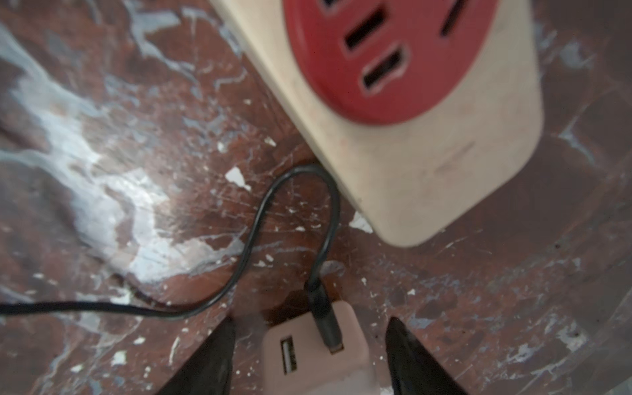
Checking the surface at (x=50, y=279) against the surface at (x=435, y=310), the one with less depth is the surface at (x=50, y=279).
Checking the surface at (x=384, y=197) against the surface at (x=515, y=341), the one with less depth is the surface at (x=384, y=197).
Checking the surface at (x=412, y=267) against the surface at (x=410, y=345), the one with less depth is the surface at (x=410, y=345).
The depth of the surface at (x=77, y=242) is 6.7 cm.
